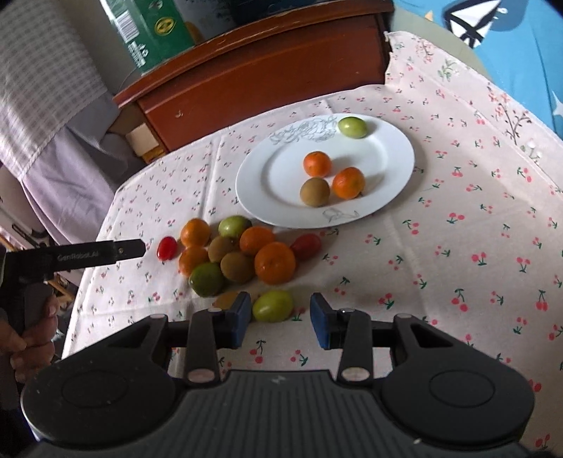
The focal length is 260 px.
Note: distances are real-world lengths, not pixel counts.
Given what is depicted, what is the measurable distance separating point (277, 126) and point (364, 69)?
0.607 feet

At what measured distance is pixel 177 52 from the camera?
1.024 feet

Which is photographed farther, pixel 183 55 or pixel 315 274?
pixel 183 55

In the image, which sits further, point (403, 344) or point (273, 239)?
point (273, 239)

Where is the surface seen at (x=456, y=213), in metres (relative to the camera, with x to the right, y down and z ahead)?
(0.159, -0.020, 0.193)

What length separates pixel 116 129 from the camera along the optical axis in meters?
0.555

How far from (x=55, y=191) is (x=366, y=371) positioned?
765 mm

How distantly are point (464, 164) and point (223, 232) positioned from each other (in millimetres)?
269

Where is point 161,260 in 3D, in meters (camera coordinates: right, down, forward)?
(-0.138, 0.029, 0.290)

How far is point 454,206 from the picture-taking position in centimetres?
19.9

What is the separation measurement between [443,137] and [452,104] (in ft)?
0.151

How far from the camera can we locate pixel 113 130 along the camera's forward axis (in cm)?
54.5

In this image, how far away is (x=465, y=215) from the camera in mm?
188

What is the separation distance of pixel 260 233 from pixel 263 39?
0.313 meters

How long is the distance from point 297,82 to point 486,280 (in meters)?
0.393

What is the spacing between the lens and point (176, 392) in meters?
0.048

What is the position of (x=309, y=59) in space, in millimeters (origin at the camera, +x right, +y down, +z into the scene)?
(50, -285, 350)

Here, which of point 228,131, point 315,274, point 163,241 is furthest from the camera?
point 228,131

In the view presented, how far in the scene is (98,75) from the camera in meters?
0.522

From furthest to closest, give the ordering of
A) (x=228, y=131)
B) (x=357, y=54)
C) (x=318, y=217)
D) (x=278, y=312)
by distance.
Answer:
(x=228, y=131), (x=357, y=54), (x=318, y=217), (x=278, y=312)

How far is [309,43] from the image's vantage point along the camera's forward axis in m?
0.328

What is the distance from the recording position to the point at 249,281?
0.226 m

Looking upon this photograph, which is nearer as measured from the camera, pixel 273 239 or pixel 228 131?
pixel 273 239
